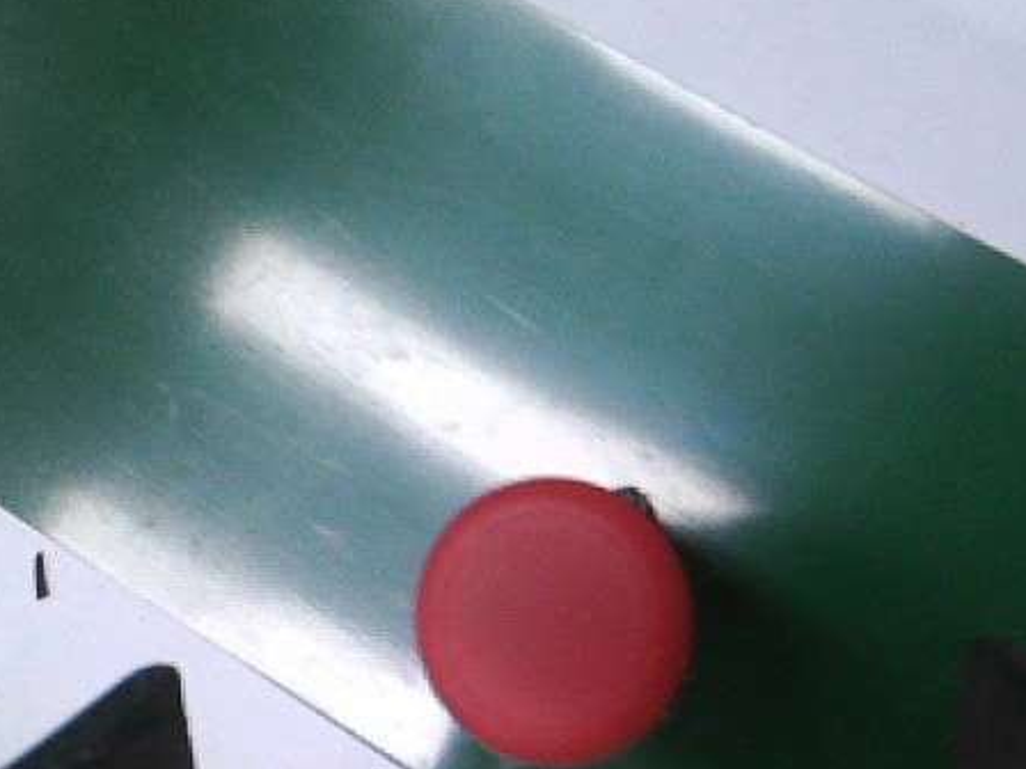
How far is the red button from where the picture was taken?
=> 14.4 cm
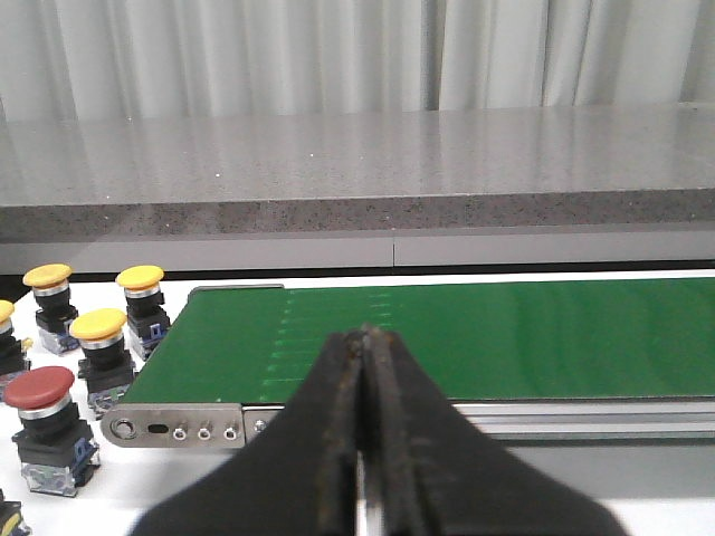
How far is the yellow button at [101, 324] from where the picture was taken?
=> 39.6 cm
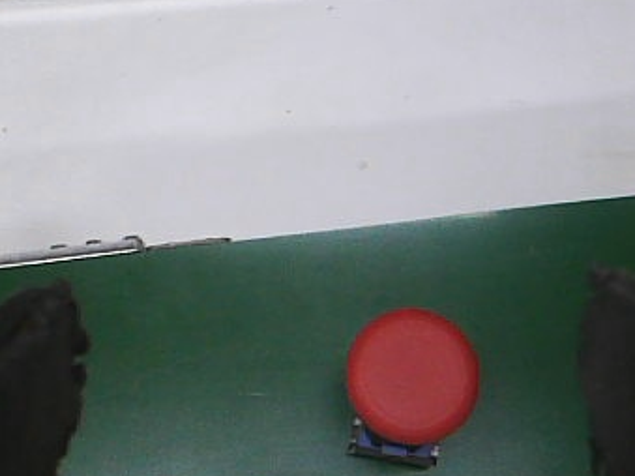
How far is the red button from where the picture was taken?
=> 28.2 cm
